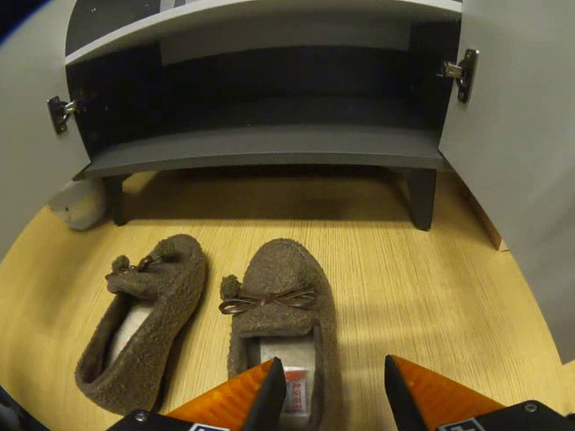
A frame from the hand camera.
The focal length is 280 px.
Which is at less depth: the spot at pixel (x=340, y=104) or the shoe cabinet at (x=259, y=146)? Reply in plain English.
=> The shoe cabinet at (x=259, y=146).
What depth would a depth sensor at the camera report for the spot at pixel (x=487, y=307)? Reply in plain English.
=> Around 24.0 centimetres.
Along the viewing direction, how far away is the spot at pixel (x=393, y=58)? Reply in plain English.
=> Maybe 48.0 centimetres.
